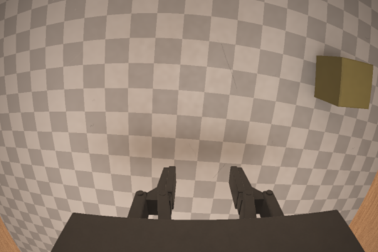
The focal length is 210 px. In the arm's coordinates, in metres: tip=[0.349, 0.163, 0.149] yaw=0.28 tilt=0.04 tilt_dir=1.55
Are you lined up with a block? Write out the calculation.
Block: pixel (343, 81)
Going straight down, the gripper lands at: (199, 148)
Error right in the picture ≈ 0.125 m
Error up in the picture ≈ 0.086 m
Picture right, in the arm's axes = (cos(yaw), sin(yaw)) = (cos(0.28), sin(0.28)) = (0.961, 0.276)
Picture up, in the arm's axes = (-sin(yaw), cos(yaw)) = (-0.276, 0.961)
Move = error right × picture right + error up × picture up = 0.125 × (0.961, 0.276) + 0.086 × (-0.276, 0.961) = (0.096, 0.117) m
New position = tip + move = (0.349, 0.163) + (0.096, 0.117) = (0.445, 0.280) m
Length of the move = √(0.096² + 0.117²) = 0.151 m
Lined up (within 0.02 m)? 0.151 ≥ 0.02, so no
